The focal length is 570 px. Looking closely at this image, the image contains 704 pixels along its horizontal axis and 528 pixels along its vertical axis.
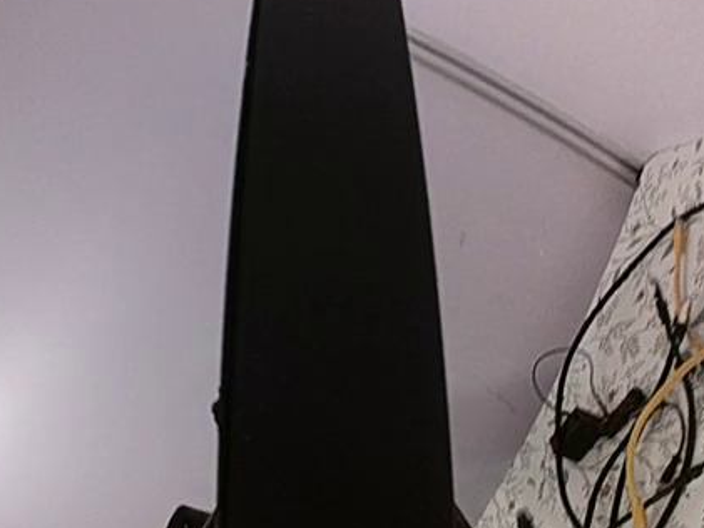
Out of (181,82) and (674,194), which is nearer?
(674,194)

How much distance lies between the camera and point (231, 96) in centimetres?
67.7

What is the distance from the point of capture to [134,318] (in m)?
0.674

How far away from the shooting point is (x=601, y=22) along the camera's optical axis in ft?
1.564

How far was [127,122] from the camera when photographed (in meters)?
0.664

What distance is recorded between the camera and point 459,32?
0.644 metres

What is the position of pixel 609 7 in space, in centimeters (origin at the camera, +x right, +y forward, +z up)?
(23.9, 44.8, 22.9)

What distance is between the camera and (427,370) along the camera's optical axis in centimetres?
6.5

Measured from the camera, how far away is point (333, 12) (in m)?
0.088

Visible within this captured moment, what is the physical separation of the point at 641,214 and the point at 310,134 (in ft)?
2.206

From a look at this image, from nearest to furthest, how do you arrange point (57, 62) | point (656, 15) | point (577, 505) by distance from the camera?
point (656, 15) < point (577, 505) < point (57, 62)

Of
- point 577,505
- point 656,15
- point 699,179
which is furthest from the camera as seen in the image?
point 699,179

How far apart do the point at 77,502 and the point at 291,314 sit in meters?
0.779

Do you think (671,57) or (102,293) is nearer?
(671,57)

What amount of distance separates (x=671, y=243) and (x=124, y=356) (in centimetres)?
65.8

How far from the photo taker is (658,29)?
437 millimetres

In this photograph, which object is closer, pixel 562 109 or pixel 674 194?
pixel 674 194

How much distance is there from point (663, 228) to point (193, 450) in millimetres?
627

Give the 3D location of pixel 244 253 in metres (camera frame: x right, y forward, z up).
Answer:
(-0.013, 0.070, 0.001)

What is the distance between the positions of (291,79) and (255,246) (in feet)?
0.091

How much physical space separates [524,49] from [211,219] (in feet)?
1.395

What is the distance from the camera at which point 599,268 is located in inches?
28.92

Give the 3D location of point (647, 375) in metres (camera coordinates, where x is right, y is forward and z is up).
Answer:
(0.288, 0.501, -0.113)
